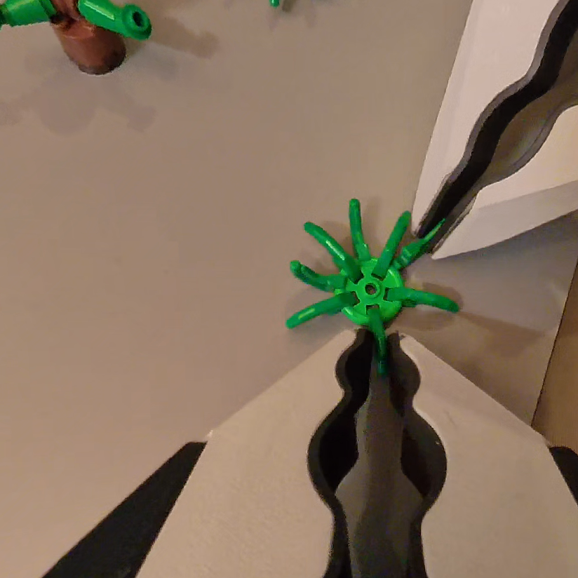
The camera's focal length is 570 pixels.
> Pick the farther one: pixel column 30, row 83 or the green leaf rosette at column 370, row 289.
I'd go with pixel column 30, row 83.
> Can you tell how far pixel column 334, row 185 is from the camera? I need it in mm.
Pixel column 334, row 185 sits about 170 mm away.
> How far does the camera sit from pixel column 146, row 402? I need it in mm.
Pixel column 146, row 402 sits about 150 mm away.
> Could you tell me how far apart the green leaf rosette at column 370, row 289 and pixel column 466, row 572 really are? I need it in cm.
9.6 cm or so.
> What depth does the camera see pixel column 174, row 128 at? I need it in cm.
Around 17.9 cm.
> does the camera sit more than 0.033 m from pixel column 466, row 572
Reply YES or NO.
YES
